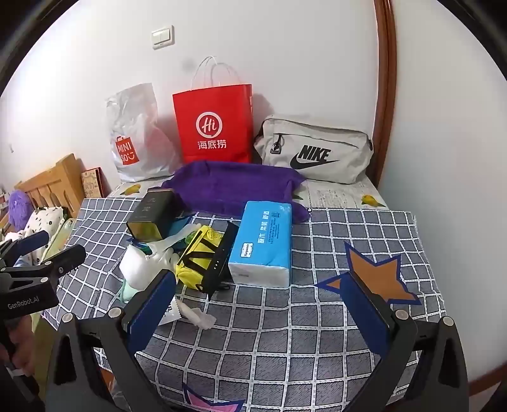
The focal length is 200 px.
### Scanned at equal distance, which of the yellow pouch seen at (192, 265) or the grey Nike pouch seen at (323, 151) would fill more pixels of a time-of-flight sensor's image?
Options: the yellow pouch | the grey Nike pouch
the grey Nike pouch

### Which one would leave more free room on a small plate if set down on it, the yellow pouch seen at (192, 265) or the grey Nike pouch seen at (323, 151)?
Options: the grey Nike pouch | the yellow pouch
the yellow pouch

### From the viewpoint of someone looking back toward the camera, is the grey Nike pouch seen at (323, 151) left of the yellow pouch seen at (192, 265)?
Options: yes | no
yes

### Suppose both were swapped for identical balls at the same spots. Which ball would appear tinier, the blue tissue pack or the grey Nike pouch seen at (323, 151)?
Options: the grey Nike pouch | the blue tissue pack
the grey Nike pouch

